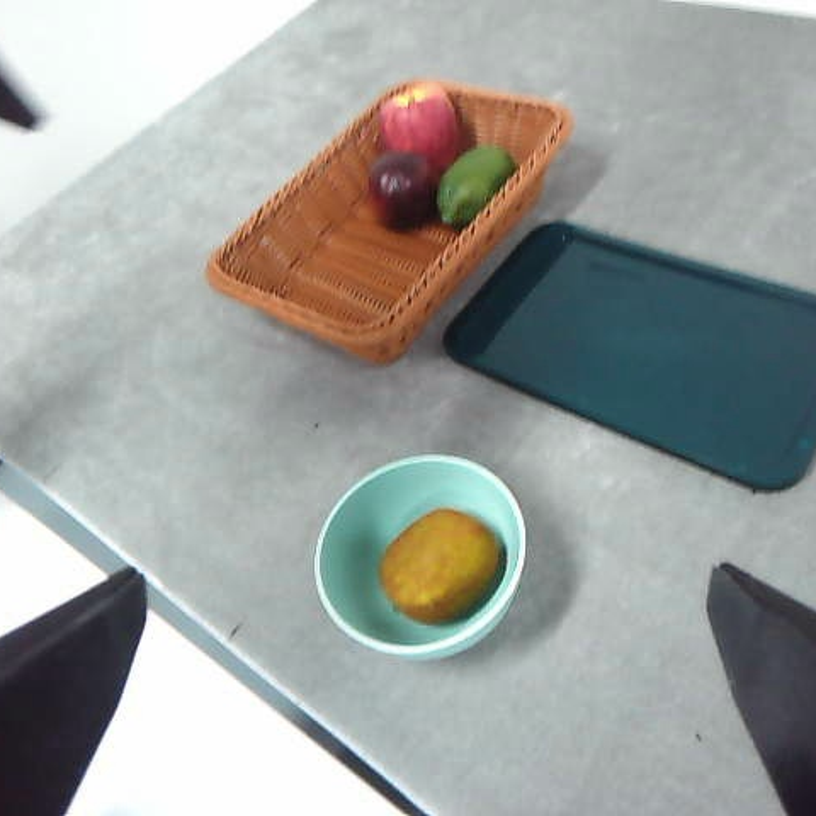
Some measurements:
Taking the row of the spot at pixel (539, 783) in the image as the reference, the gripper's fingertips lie above it.
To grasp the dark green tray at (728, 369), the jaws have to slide right.
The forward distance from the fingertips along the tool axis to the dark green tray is 39 cm.
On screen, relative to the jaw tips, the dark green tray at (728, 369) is higher.
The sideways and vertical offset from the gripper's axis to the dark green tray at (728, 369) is 20 cm to the right and 9 cm down.
